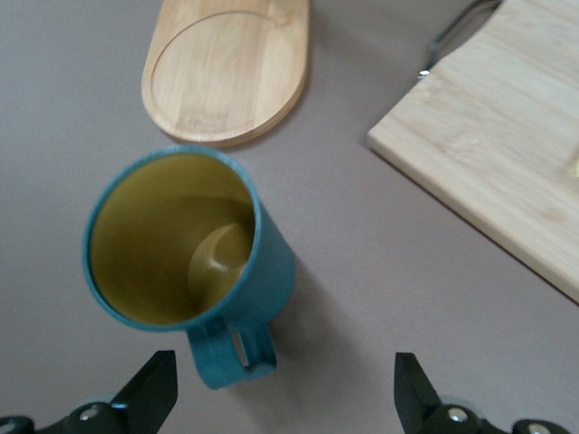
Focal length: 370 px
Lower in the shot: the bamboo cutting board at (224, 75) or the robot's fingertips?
the robot's fingertips
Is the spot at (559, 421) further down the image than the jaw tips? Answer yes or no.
yes
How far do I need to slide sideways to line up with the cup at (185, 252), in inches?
left by 2.6 inches
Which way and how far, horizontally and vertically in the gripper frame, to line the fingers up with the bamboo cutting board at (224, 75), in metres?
left by 0.058 metres, up by 0.176 metres
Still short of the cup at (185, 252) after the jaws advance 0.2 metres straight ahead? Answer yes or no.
no
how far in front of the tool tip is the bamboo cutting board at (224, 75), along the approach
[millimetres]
148 millimetres
